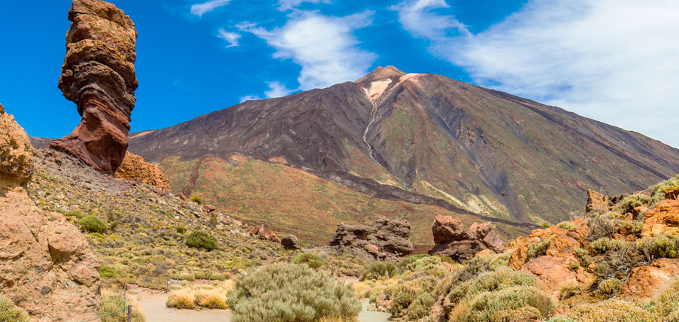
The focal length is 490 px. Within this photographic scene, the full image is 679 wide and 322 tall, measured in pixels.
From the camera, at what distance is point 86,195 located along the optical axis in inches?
1283

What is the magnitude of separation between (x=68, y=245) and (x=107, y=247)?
18473mm

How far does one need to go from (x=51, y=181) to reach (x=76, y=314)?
27.8 m

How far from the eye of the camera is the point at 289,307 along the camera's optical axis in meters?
9.87

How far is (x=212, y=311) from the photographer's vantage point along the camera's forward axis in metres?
16.7

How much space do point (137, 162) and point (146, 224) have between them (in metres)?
15.9

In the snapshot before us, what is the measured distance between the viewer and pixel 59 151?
1507 inches

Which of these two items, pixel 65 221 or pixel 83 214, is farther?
pixel 83 214

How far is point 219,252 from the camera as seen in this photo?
3242cm

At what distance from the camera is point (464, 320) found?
10631mm

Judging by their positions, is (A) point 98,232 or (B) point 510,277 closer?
(B) point 510,277

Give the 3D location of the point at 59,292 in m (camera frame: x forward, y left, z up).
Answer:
(8.15, 5.00, -2.34)

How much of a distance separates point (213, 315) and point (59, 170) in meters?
25.8

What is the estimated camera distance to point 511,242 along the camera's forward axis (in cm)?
2009

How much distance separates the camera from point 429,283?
17246mm

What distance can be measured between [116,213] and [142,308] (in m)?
17.9

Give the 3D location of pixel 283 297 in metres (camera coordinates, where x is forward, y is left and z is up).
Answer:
(10.46, 1.23, -2.98)

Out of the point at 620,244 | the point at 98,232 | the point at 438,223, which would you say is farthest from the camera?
the point at 438,223

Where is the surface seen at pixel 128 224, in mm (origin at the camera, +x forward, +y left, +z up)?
(31315, 14186, -4266)

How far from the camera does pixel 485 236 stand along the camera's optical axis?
34.8m

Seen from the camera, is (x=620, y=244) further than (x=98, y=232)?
No

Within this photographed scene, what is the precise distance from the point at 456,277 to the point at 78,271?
1042 centimetres

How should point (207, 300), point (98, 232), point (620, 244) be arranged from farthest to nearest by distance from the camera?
point (98, 232), point (207, 300), point (620, 244)
